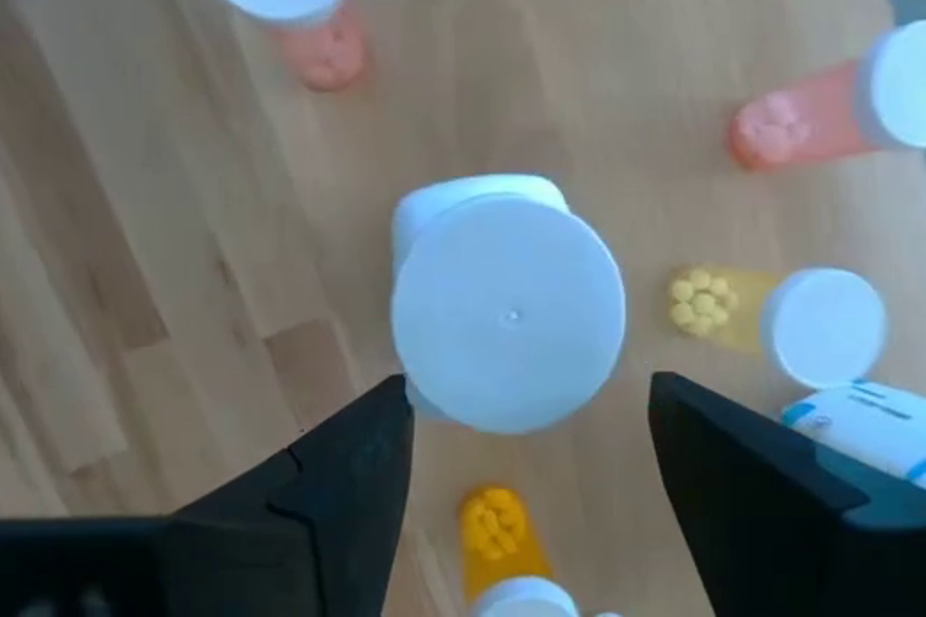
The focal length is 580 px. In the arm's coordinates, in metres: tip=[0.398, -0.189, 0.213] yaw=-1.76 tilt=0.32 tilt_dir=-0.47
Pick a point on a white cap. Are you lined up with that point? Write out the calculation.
White cap: pixel (823, 312)
Where the gripper would land: (541, 395)
Gap right in the picture ≈ 0.062 m
Gap up in the picture ≈ 0.015 m
Picture right, in the arm's axes = (cos(yaw), sin(yaw)) = (cos(-1.76), sin(-1.76)) = (-0.188, -0.982)
Picture up, in the arm's axes = (-sin(yaw), cos(yaw)) = (0.982, -0.188)
Move = gap right · picture right + gap up · picture up = 0.062 · (-0.188, -0.982) + 0.015 · (0.982, -0.188) = (0.003, -0.064) m
Target = tip + move = (0.398, -0.189) + (0.003, -0.064) = (0.401, -0.253) m
Length of the move = √(0.003² + (-0.064)²) = 0.064 m
Lined up (within 0.02 m)? 0.064 ≥ 0.02, so no
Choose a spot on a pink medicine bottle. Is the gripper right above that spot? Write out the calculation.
Pink medicine bottle: pixel (898, 98)
Where the gripper would land: (541, 395)
Gap right in the picture ≈ 0.076 m
Gap up in the picture ≈ 0.059 m
Picture right, in the arm's axes = (cos(yaw), sin(yaw)) = (cos(-1.76), sin(-1.76)) = (-0.188, -0.982)
Picture up, in the arm's axes = (-sin(yaw), cos(yaw)) = (0.982, -0.188)
Move = gap right · picture right + gap up · picture up = 0.076 · (-0.188, -0.982) + 0.059 · (0.982, -0.188) = (0.044, -0.086) m
Target = tip + move = (0.398, -0.189) + (0.044, -0.086) = (0.442, -0.275) m
Length of the move = √(0.044² + (-0.086)²) = 0.097 m
Lined up (within 0.02 m)? 0.097 ≥ 0.02, so no
